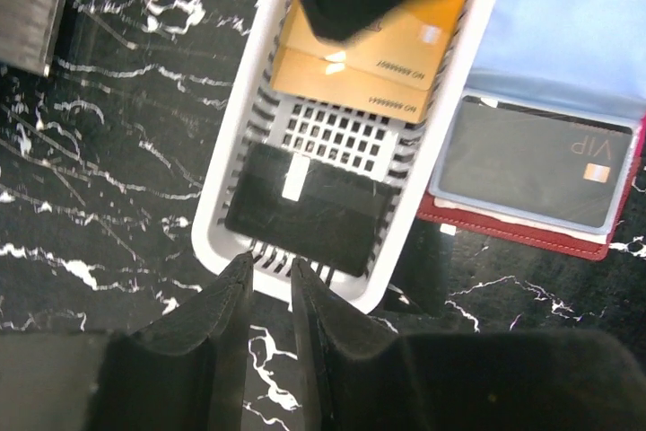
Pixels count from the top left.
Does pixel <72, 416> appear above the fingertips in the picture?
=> No.
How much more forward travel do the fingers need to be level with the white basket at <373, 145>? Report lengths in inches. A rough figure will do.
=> 4 in.
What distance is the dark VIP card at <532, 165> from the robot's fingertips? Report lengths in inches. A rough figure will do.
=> 6 in.
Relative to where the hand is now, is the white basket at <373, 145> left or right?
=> Right.
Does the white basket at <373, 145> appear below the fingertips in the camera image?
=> No.
